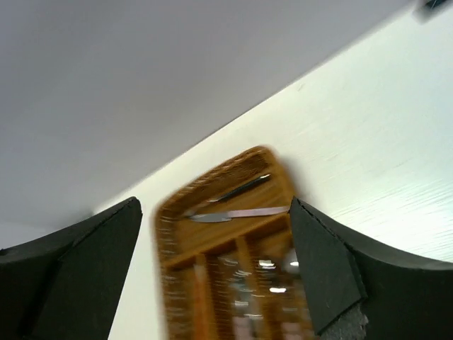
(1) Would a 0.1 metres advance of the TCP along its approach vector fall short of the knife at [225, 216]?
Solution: yes
